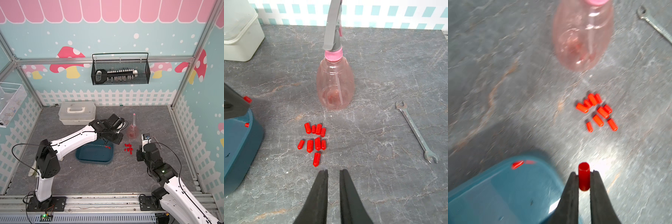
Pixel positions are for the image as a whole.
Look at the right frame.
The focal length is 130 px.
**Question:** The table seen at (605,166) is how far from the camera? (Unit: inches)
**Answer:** 9.0

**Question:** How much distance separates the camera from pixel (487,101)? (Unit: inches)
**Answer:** 9.0

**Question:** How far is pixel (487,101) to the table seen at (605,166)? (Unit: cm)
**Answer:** 23.0

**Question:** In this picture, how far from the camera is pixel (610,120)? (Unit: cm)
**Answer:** 22.0

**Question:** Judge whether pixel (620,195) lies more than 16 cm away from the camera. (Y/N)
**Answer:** Y.

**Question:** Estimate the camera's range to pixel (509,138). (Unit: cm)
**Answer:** 22.7

